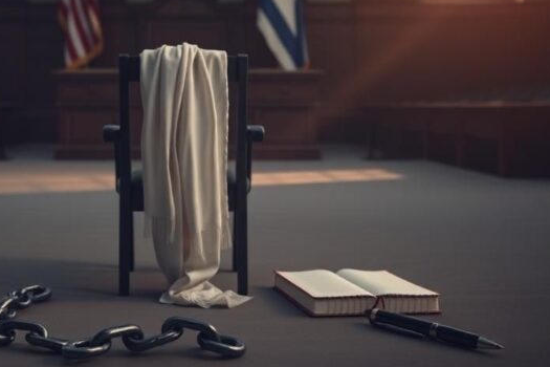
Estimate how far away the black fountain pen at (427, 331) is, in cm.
191.3
